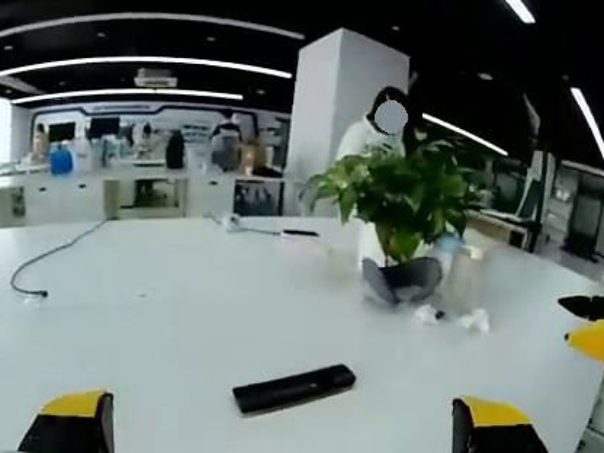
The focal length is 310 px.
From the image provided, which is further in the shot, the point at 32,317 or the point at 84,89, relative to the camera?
the point at 84,89

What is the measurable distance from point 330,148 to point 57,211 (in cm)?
244.7

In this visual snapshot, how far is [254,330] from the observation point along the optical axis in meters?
0.45

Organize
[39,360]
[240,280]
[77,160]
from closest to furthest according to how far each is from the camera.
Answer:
[39,360], [240,280], [77,160]

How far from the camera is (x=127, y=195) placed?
3064mm

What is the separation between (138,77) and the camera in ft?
11.68

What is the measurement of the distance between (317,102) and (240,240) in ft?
8.04

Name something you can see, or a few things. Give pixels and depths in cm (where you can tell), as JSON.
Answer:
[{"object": "thin cable", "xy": [37, 259]}, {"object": "white round table", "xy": [141, 337], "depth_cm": 37.8}, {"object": "black remote control", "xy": [294, 388], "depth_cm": 31.8}, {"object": "green potted plant", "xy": [402, 199], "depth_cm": 58.2}]

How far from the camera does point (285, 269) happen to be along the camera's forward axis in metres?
0.70

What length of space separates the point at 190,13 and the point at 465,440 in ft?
11.12

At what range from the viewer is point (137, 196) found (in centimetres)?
317.9

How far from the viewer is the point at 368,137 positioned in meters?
1.56

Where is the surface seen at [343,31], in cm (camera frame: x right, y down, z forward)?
(41.4, -187.4, 249.7)

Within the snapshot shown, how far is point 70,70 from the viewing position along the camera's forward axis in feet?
9.72

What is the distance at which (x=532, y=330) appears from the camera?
19.39 inches

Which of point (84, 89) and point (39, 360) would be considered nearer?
point (39, 360)

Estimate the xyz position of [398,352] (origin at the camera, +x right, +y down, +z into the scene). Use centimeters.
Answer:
(14.9, 18.9, 42.5)

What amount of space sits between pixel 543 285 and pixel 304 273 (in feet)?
2.63
